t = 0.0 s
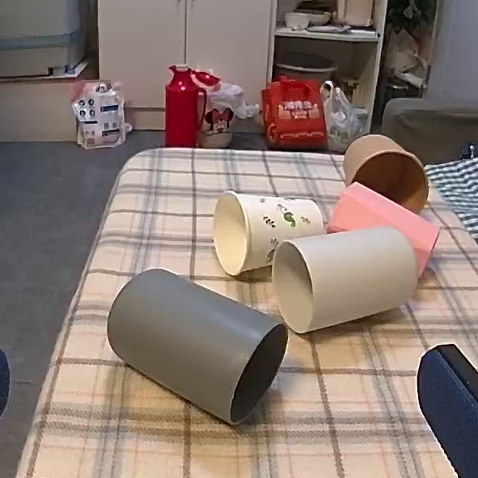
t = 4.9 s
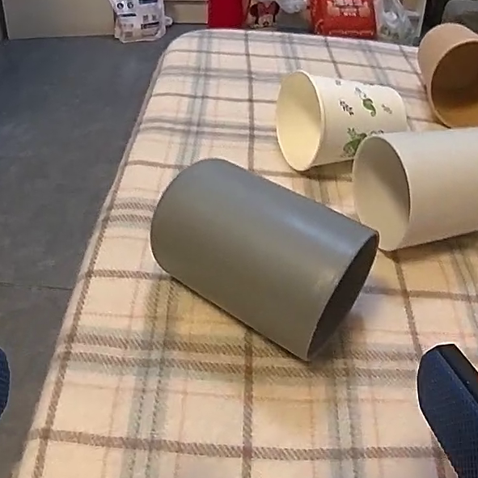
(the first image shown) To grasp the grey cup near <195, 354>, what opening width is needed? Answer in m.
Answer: The grey cup near <195, 354>: about 0.068 meters.
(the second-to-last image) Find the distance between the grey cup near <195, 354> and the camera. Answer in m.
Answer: Roughly 0.279 meters from the viewpoint.
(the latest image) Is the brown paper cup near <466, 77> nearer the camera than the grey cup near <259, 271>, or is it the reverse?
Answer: The grey cup, I think.
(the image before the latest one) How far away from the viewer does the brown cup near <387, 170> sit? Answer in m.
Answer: It's roughly 0.540 meters from the lens.
